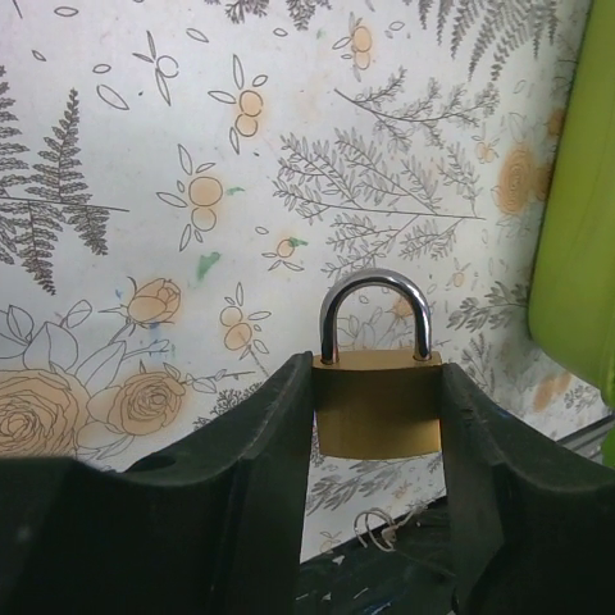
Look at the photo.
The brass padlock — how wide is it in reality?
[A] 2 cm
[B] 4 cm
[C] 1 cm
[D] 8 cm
[B]
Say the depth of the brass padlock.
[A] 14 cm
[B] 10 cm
[A]
